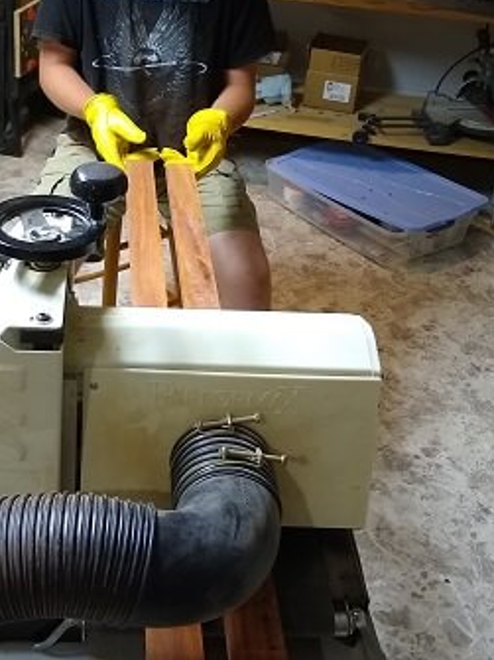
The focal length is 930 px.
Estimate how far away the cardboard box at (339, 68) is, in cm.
340.2
